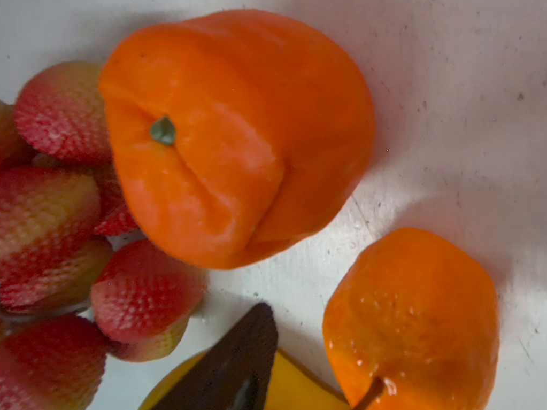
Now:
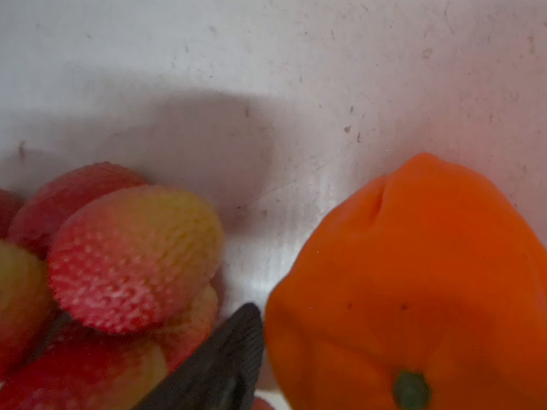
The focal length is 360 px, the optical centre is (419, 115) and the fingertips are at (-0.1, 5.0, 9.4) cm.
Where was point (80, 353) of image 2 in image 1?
[30, 167]
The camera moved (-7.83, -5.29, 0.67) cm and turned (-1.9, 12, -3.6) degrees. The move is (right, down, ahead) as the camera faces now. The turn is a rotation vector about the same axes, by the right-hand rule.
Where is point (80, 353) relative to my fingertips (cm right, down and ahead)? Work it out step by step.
Match in image 1: (30, 167)
Lens distortion: small
Without the rotation = (30, 167) rotated by (1.9, -12, 3.6) degrees = (-186, 135)
Disparity in x = -186 - 80 = -266 px
Pixels from centre = -186 - 419 = -605 px
Depth = (focal length · move right - pixels from centre · move ahead) / disparity = (360 · (-7.83) - (-605) · 0.67) / (-266) = (-2818.8 - (-405.35)) / (-266) = -2413.45 / (-266) = 9.1 cm
Right of the camera ≈ -8.6 cm
Down from the camera ≈ 5.7 cm
Offset = (right, down, depth) - fingertips = (-8.6, 5.7, 9.1) - (-0.1, 5.0, 9.4) = (-8.5, 0.7, -0.3) cm
Between the fingers? no
